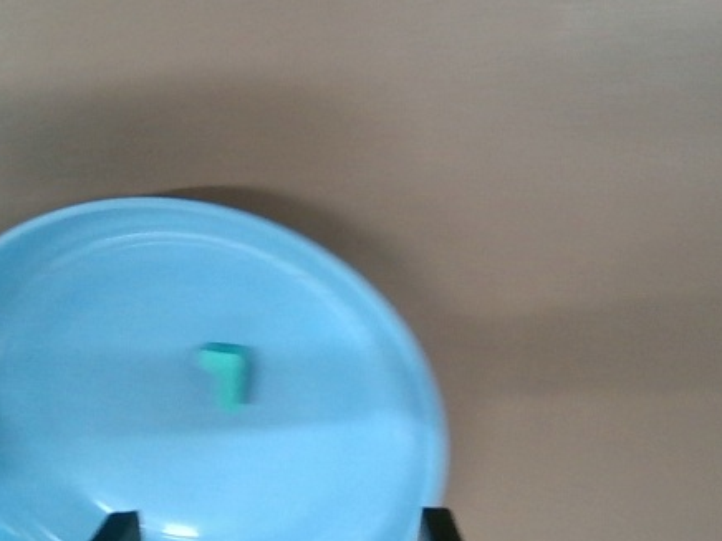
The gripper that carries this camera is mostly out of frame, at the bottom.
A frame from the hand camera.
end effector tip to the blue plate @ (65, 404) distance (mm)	127
